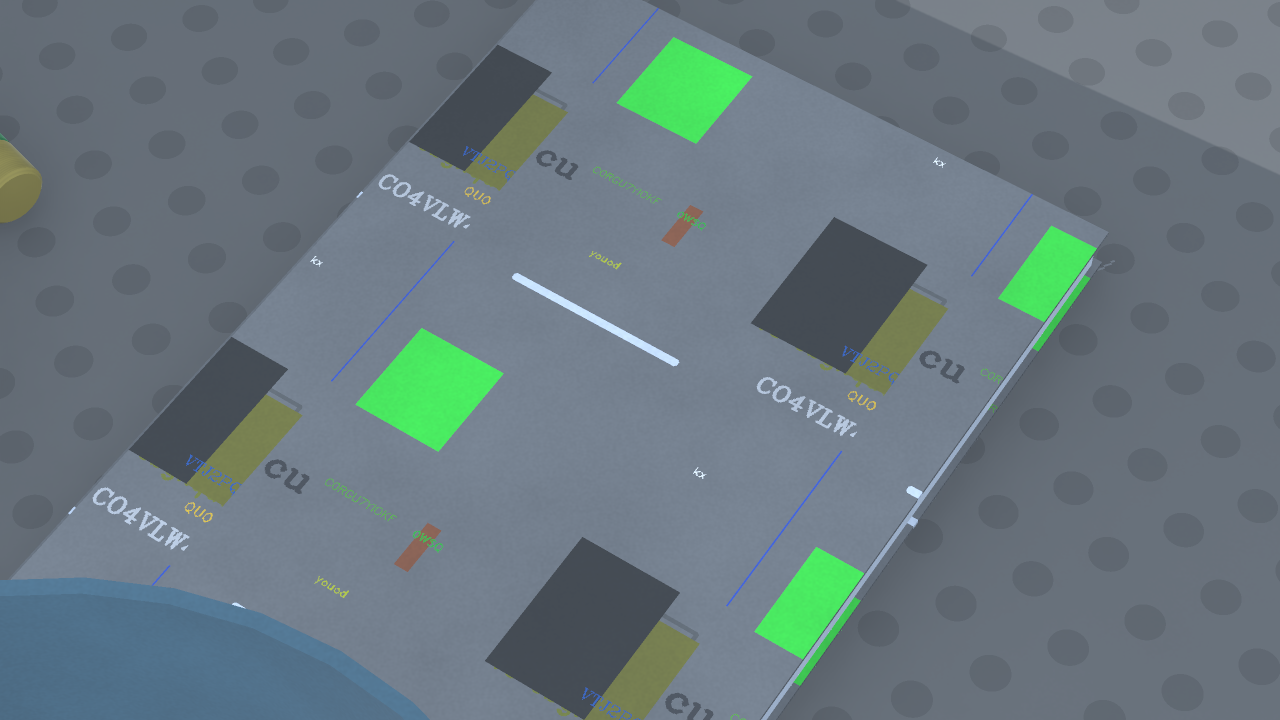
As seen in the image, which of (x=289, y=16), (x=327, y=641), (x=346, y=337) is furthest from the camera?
(x=289, y=16)

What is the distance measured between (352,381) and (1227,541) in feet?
0.586

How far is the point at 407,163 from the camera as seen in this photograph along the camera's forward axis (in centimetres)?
62.5

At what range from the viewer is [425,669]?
554 millimetres

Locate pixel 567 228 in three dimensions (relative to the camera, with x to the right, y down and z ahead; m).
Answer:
(-0.015, -0.028, 0.615)

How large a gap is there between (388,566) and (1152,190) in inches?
7.51

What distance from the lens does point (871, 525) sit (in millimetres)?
573

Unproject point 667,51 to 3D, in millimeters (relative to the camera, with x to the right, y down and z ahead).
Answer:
(6, -68, 643)

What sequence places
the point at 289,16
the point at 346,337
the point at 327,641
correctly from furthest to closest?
the point at 289,16 > the point at 346,337 > the point at 327,641

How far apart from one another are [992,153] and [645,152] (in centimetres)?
7.8

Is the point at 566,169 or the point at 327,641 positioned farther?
the point at 566,169

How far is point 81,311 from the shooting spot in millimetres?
616

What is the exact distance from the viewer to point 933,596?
0.577 m

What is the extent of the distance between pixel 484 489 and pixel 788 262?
0.274 feet

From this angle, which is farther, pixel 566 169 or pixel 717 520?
pixel 566 169

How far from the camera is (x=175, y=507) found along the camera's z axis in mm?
575

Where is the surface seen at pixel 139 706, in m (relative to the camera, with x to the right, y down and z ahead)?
(-0.085, 0.059, 0.495)

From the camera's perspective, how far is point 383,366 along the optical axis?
1.950 ft

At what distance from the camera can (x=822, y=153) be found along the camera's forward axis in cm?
62.7

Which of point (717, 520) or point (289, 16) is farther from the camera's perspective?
point (289, 16)

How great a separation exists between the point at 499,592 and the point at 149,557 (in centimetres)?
6.9

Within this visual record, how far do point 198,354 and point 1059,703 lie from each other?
0.191 meters

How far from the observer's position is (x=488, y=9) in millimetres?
665
